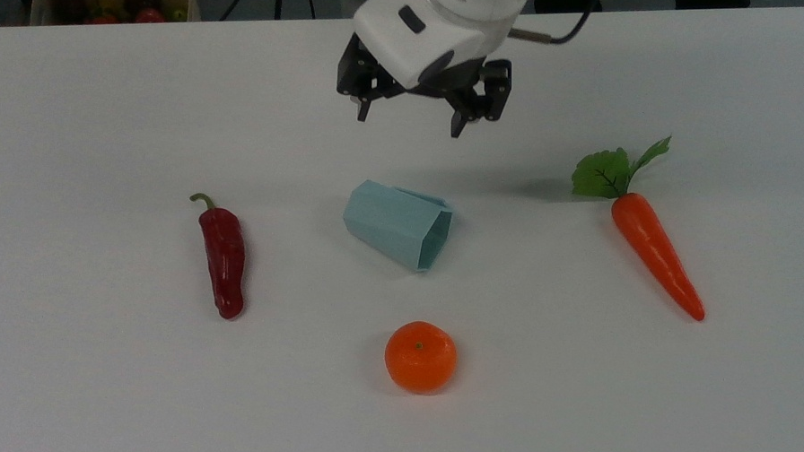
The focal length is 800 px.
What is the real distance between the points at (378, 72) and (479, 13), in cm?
17.6
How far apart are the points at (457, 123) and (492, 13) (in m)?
0.208
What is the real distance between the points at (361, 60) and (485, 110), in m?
0.132
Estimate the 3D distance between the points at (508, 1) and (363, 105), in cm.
21.7
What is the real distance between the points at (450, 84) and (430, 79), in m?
0.018
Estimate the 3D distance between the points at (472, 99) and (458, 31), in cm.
17.6
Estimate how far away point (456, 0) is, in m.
0.557
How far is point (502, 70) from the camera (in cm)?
70.4
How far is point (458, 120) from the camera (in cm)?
76.5
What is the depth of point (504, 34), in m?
0.608
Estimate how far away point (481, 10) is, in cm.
56.1
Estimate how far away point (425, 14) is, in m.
0.573
